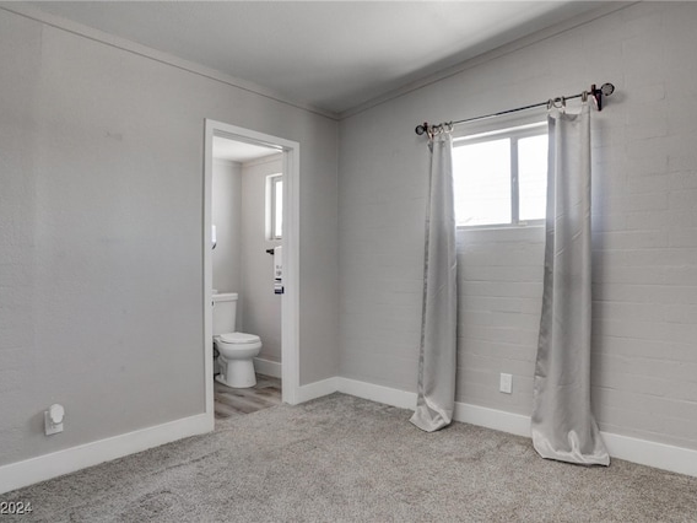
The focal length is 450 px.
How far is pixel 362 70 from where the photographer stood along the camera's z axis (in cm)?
313

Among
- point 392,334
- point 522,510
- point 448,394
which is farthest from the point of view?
point 392,334

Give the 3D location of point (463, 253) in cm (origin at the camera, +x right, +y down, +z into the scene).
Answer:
(79, -5, 306)

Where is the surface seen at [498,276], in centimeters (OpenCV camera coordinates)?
(98, 10, 290)

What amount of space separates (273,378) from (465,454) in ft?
8.16

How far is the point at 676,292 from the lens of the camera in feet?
7.35

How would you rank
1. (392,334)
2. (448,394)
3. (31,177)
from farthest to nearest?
(392,334)
(448,394)
(31,177)

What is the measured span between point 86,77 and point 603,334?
3.21 meters

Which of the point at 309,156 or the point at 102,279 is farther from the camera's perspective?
the point at 309,156

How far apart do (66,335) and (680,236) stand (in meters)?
3.25

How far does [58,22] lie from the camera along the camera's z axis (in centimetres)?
240

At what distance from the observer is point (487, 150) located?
300 cm

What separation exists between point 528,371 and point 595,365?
0.40m

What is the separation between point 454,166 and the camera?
10.3ft

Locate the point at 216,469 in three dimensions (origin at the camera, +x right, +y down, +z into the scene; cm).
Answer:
(-70, 110, 238)

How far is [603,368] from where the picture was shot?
245cm

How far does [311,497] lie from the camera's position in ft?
6.80

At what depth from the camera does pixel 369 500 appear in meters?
2.04

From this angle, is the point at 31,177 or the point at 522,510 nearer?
the point at 522,510

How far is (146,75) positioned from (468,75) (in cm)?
209

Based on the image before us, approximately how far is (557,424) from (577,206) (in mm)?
1215

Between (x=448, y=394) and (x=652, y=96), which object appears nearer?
(x=652, y=96)

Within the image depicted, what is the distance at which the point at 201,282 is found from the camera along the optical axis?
3.00 m
